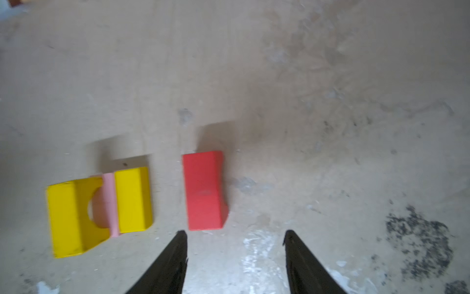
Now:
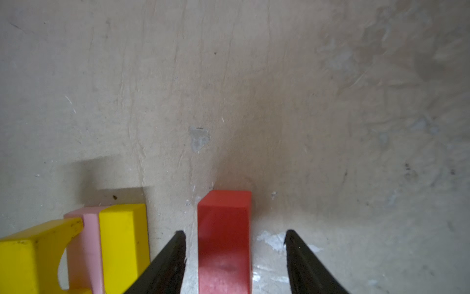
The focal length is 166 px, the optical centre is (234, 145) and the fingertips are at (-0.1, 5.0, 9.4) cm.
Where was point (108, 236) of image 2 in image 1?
[122, 187]
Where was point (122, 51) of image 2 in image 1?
[129, 60]
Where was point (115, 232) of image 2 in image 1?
[126, 184]
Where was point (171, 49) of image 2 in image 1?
[163, 56]
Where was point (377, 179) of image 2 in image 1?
[307, 133]
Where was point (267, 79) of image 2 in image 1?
[230, 72]
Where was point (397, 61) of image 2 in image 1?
[314, 53]
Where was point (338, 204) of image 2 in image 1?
[282, 153]
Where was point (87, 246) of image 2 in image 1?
[106, 197]
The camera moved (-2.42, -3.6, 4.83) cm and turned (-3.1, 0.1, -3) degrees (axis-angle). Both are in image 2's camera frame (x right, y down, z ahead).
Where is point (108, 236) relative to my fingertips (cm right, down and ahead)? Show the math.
Match in image 1: (122, 187)
Lens distortion: small
Without the rotation = (122, 187) rotated by (3.1, -0.1, 3) degrees = (121, 172)
Parallax in y = 172 - 236 = -64 px
Pixels from centre = 172 - 145 = 27 px
Depth = (focal length * move down - pixels from centre * move ahead) / parallax = (166 * (-3.6) - 27 * 4.83) / (-64) = (-597.6 - 130.41) / (-64) = -728.01 / (-64) = 11.4 cm
Right of the camera: about -8.7 cm
Down from the camera: about 5.8 cm
From the fingertips = (right, down, depth) - fingertips = (-8.7, 5.8, 11.4) - (-0.1, 5.0, 9.4) = (-8.6, 0.8, 2.0) cm
Between the fingers? no
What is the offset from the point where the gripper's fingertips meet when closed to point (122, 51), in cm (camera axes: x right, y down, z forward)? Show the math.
Match in image 1: (129, 60)
Lens distortion: small
Without the rotation = (129, 60) rotated by (3.1, -0.1, 3) degrees = (130, 43)
Parallax in x = 130 - 122 = 8 px, too small to triangulate
Depth by eye: about 13.3 cm
Right of the camera: about -9.0 cm
Down from the camera: about -7.1 cm
From the fingertips = (right, down, depth) - fingertips = (-9.0, -7.1, 13.3) - (-0.1, 5.0, 9.4) = (-8.9, -12.1, 3.9) cm
Between the fingers? no
